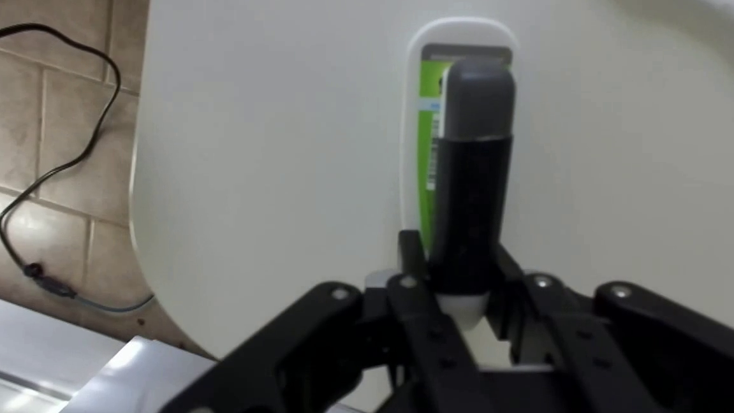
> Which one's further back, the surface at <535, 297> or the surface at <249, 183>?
The surface at <249, 183>
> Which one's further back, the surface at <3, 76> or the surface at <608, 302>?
The surface at <3, 76>
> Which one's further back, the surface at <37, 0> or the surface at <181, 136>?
The surface at <37, 0>
